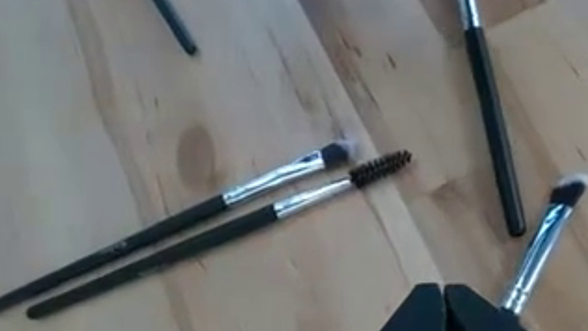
the point at (84, 281) camera depth (m): 0.25
real distance the point at (147, 166) to the point at (216, 287) (m): 0.06
depth to the point at (207, 15) (m): 0.28
farther of the point at (229, 296) and the point at (147, 166): point at (147, 166)
distance camera to the point at (520, 214) (m): 0.20
depth excess of the point at (216, 287) over the point at (497, 326) (m): 0.15
est. distance the point at (84, 281) to the point at (520, 214) (m): 0.17
line length the point at (229, 296) to the point at (497, 326) (m): 0.16
